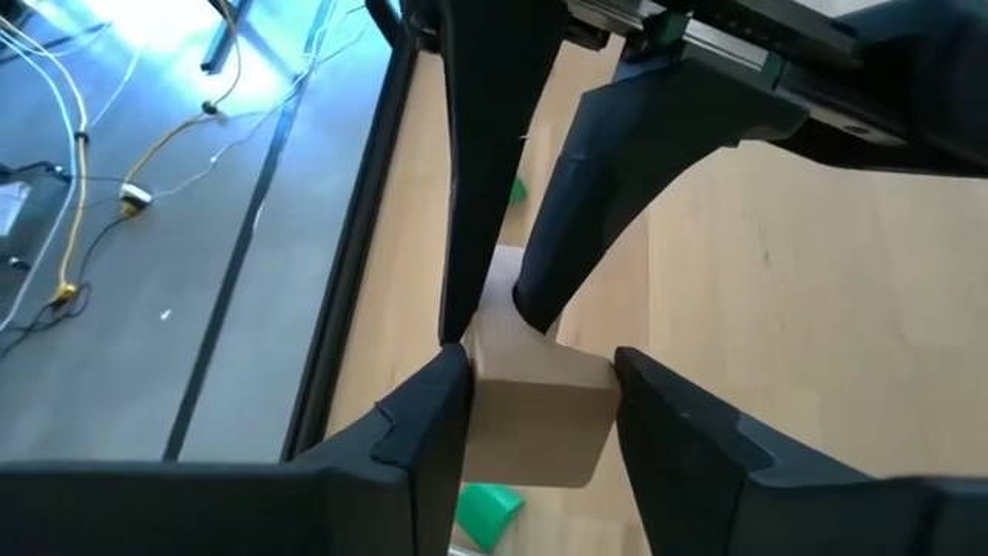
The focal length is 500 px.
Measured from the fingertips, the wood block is 0.011 m away.
